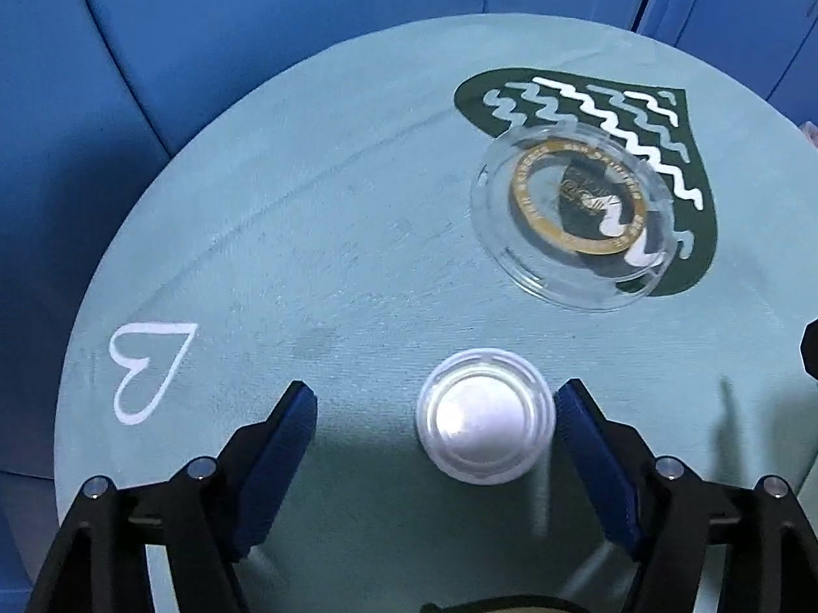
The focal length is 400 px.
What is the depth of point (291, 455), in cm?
9.3
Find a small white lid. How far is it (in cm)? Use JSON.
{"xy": [485, 414], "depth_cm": 11.7}
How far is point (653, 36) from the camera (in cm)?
105.6
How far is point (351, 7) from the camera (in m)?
0.258
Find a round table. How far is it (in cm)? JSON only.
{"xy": [321, 235], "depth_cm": 14.7}
